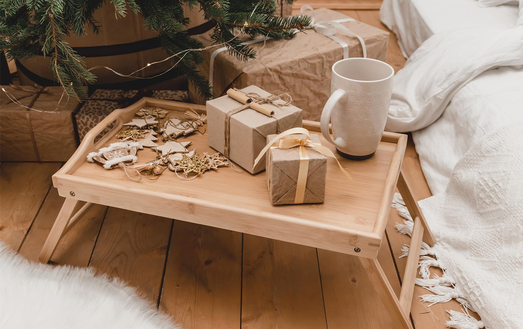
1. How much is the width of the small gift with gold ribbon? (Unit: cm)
9.0 cm.
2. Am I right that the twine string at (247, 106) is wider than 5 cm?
Yes.
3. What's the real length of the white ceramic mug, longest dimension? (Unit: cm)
13.8 cm.
